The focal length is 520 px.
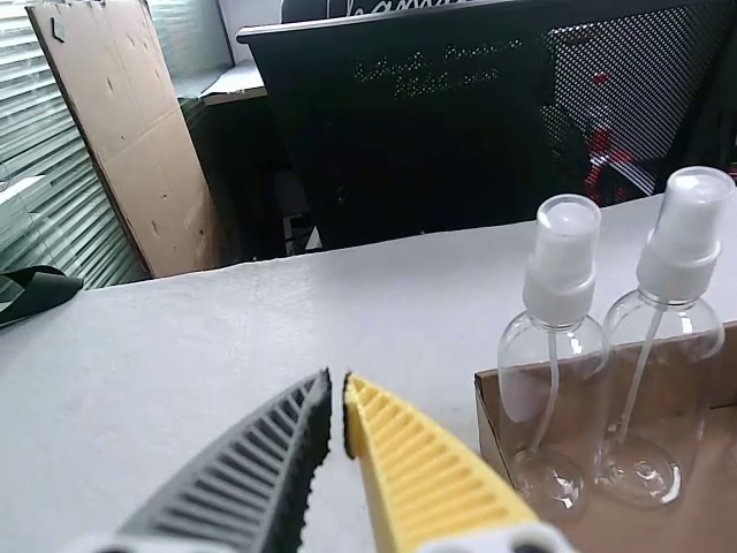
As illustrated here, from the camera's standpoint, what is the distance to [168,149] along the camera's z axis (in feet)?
5.381

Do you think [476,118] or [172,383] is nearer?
[172,383]

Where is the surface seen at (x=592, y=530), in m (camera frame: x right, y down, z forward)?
(0.117, 0.130, 0.269)

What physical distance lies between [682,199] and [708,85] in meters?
0.520

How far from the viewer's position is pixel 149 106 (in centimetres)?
154.1

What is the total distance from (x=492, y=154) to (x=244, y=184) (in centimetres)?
170.8

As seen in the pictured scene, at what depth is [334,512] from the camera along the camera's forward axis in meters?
0.302

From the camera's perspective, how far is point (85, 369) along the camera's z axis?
45.4cm

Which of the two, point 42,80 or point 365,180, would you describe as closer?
point 365,180

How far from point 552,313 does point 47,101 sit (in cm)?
128.6

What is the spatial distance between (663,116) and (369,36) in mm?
367

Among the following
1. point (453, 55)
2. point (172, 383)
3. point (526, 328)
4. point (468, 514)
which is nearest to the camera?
point (468, 514)

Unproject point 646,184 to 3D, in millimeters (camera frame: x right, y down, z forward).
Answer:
(368, -124, 686)

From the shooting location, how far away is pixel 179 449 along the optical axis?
35.3cm

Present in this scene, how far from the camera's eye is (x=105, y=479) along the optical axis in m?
0.343

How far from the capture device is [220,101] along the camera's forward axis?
79.24 inches

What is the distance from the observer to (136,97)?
1468mm

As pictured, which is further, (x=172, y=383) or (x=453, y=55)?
(x=453, y=55)

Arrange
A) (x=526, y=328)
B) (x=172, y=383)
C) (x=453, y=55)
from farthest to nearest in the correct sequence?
(x=453, y=55) > (x=172, y=383) > (x=526, y=328)

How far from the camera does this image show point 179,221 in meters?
1.673

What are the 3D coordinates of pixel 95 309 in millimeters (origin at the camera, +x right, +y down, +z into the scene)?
(-283, 31, 544)

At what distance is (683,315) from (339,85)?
0.475 meters

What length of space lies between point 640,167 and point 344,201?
1.275ft
